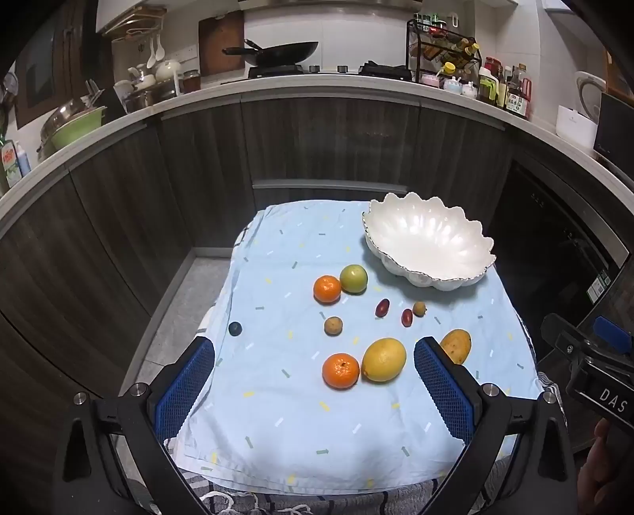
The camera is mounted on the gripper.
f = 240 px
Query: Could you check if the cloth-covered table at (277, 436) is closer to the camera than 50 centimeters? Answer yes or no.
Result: Yes
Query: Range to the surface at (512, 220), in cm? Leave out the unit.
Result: 65.7
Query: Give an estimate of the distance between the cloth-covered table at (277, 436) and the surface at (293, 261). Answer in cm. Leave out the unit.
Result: 31.0
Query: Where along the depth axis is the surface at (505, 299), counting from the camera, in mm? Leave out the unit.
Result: 368
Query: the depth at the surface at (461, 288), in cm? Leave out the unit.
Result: 40.3
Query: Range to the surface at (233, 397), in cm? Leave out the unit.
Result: 27.8
